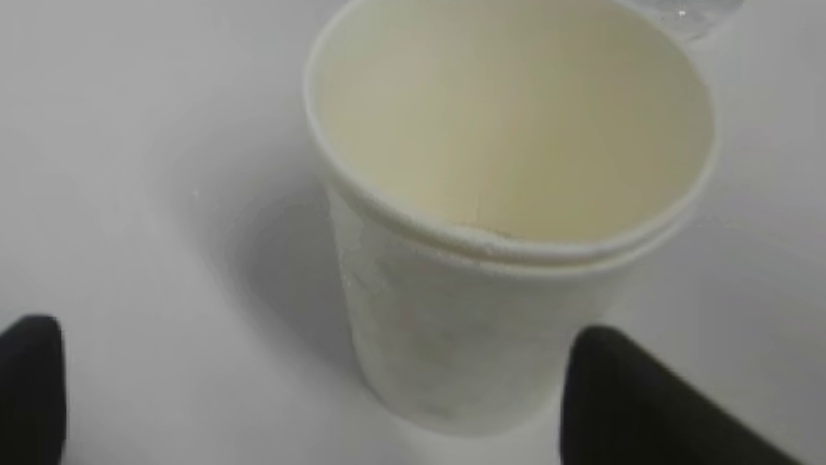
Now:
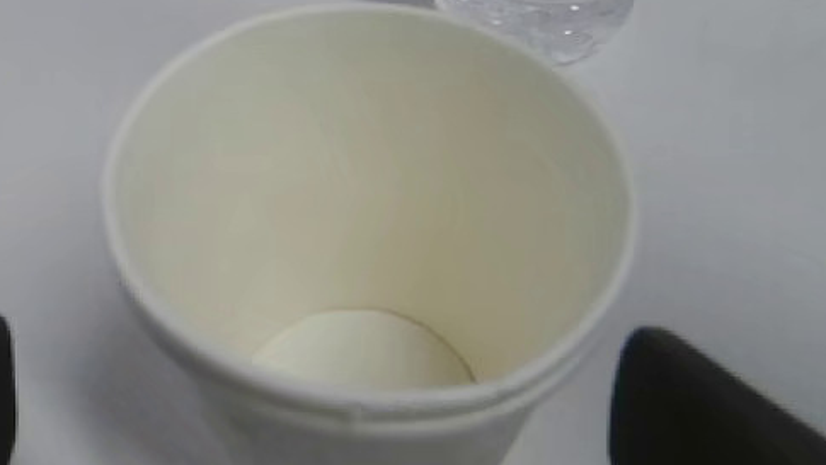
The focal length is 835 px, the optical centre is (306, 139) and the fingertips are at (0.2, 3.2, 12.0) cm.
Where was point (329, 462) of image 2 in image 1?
[455, 301]
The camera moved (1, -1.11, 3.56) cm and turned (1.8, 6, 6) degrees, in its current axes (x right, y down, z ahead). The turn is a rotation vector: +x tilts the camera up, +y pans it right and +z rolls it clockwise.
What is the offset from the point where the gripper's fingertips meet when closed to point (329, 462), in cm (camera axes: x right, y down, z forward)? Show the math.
In image 1: (455, 301)
Lens distortion: small
With the camera's turn undone = (455, 301) rotated by (-1.8, -6, -6) degrees = (384, 314)
Disparity in y = 314 − 462 = -148 px
Pixels from centre = 314 − 139 = 175 px
Depth = (focal length × move down − pixels from centre × move ahead) / disparity = (835 × (-1.11) − 175 × 3.56) / (-148) = (-926.85 − 623) / (-148) = -1549.85 / (-148) = 10.5 cm
Right of the camera = (x − centre x) × depth / focal length = (329 − 306) × 10.5 / 835 = 0.3 cm
Down from the camera = (y − centre y) × depth / focal length = (462 − 139) × 10.5 / 835 = 4.1 cm
Offset = (right, down, depth) − fingertips = (0.3, 4.1, 10.5) − (0.2, 3.2, 12.0) = (0.1, 0.9, -1.5) cm
Between the fingers? yes
